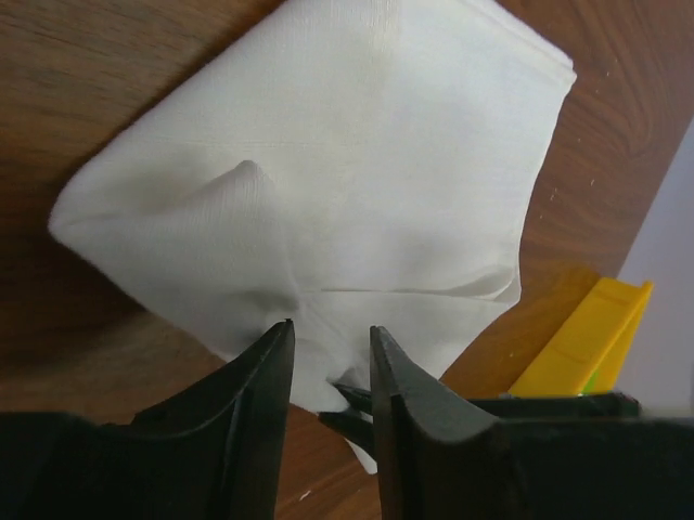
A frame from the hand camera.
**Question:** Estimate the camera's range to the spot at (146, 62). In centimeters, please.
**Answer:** Roughly 11.7 cm

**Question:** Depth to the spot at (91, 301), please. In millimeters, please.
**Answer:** Roughly 131 mm

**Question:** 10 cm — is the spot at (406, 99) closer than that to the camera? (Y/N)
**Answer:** N

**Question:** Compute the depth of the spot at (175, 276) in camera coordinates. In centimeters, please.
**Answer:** Roughly 13.0 cm

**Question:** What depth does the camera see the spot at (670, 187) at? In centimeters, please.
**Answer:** Roughly 69.1 cm

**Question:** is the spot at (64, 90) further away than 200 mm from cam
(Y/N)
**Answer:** N

